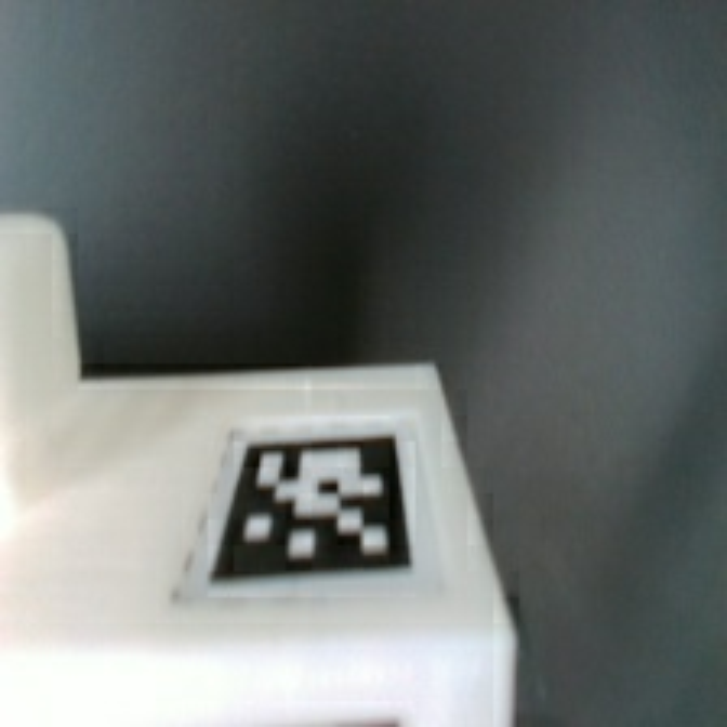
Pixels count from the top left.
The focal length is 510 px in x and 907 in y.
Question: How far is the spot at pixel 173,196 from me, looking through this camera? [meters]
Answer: 0.103

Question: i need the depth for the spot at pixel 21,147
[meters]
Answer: 0.098

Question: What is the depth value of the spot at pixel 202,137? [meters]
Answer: 0.102

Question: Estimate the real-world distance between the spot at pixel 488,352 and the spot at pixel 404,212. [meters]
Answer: 0.027

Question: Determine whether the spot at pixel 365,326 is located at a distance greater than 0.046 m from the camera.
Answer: Yes

